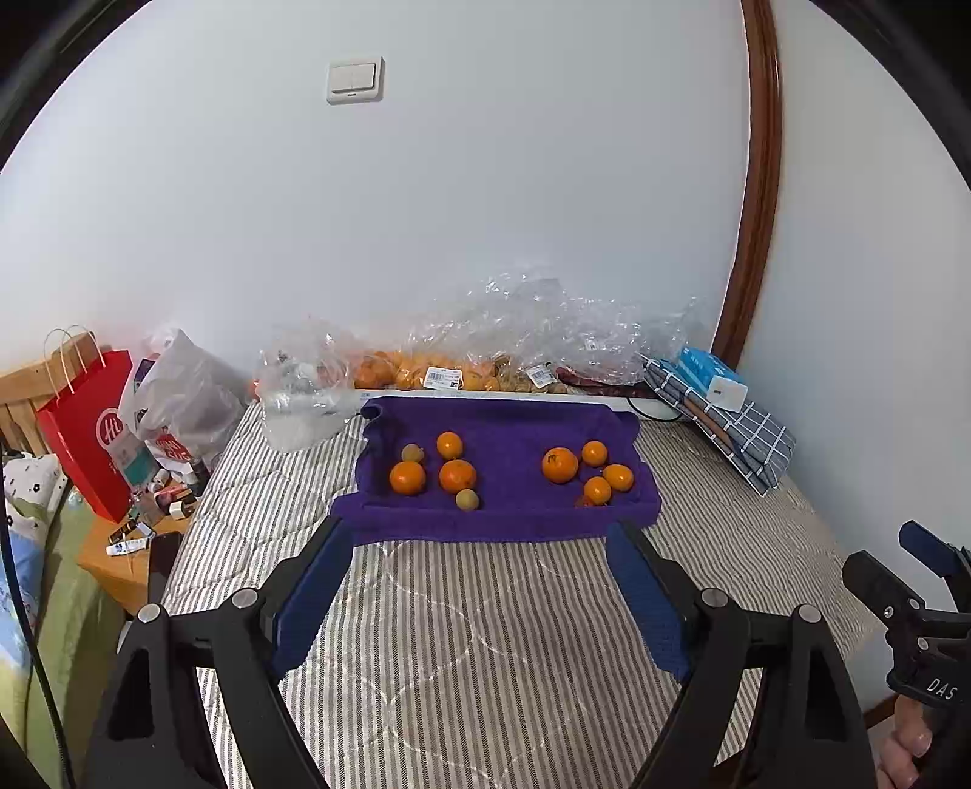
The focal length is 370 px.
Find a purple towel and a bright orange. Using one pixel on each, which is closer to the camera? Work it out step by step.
Purple towel: pixel (507, 436), depth ≈ 50.9 cm
Bright orange: pixel (561, 464), depth ≈ 42.7 cm
Depths: 42.7 < 50.9
Closer: bright orange
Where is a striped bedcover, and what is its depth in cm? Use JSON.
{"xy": [460, 664], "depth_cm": 26.0}
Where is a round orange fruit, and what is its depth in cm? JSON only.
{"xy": [406, 477], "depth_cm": 39.8}
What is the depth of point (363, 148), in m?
0.45
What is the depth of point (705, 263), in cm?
63.1
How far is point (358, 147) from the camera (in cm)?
44.8
